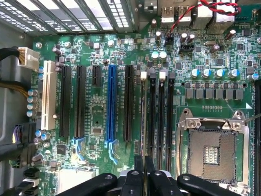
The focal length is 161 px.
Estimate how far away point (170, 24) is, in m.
0.18
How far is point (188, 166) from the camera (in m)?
0.18
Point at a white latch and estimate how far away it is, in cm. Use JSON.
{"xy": [143, 75], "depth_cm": 17.7}
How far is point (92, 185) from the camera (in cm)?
8.4
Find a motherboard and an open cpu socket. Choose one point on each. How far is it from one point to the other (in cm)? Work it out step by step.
Motherboard: at (97, 122), depth ~ 20.2 cm
Open cpu socket: at (212, 152), depth ~ 18.0 cm
Difference in the image plane ~ 13.7 cm
Depth difference = 20.2 - 18.0 = 2.2 cm
Straight-line distance = sqrt(difference in the image plane**2 + depth difference**2) = sqrt(13.7**2 + 2.2**2) = 13.9 cm
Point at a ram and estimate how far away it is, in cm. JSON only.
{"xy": [143, 122], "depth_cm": 19.1}
